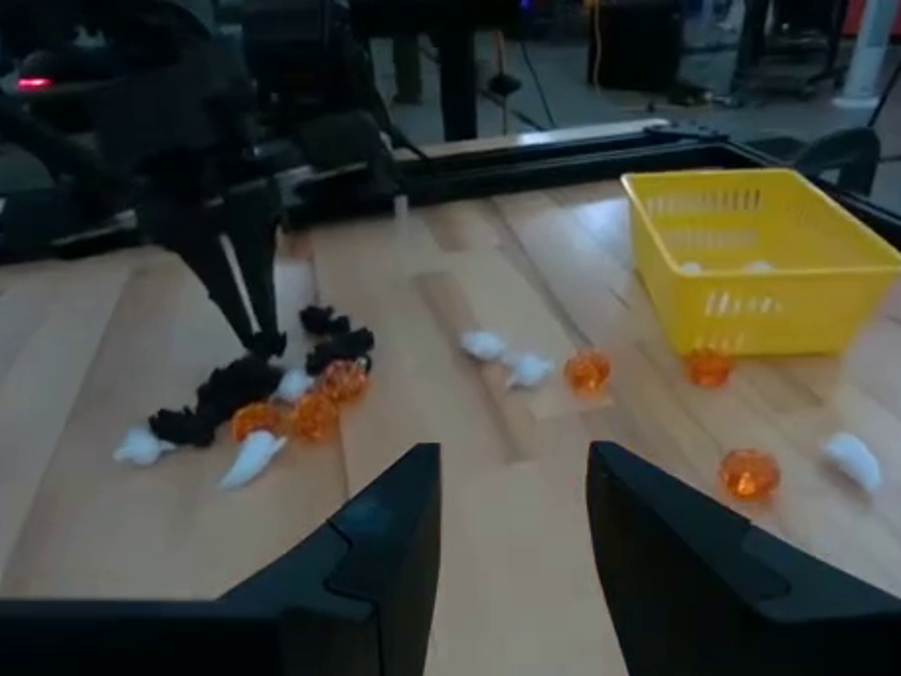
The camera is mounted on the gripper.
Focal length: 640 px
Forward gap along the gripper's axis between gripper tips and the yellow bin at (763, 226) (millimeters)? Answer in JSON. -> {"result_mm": 338}
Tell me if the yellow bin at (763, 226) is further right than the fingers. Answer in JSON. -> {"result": true}
